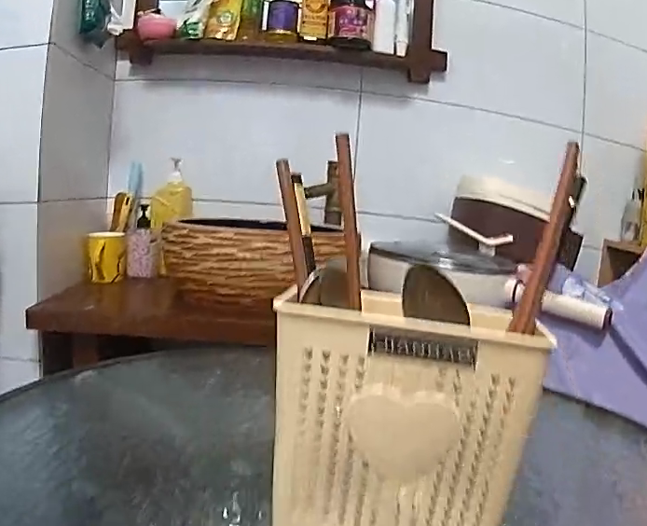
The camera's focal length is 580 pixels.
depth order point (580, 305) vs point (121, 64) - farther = Point (121, 64).
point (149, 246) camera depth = 4 feet.
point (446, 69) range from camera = 4 feet.
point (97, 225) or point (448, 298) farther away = Point (97, 225).
